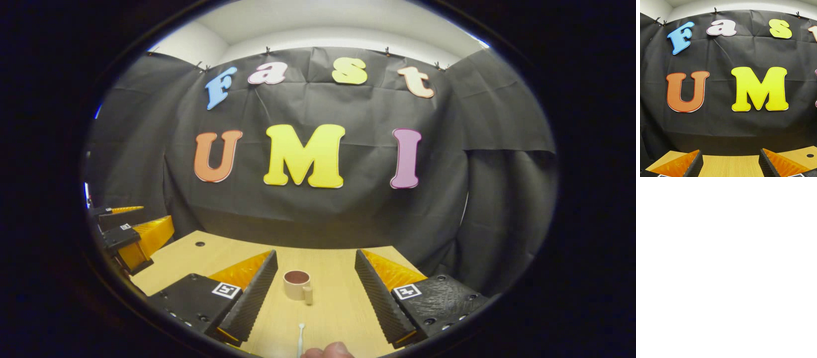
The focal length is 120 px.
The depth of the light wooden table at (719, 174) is 40 cm.
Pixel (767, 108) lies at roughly 64 cm from the camera.
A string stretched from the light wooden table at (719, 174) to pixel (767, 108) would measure 49 cm.
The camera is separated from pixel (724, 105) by 66 cm.
